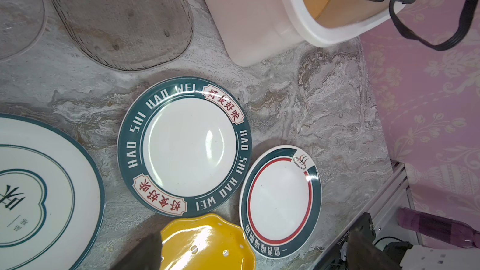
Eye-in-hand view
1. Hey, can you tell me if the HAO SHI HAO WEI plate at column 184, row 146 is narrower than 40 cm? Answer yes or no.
Yes
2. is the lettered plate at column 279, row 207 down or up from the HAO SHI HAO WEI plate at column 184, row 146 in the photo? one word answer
Down
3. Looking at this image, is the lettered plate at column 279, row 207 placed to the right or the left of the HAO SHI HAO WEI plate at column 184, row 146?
Right
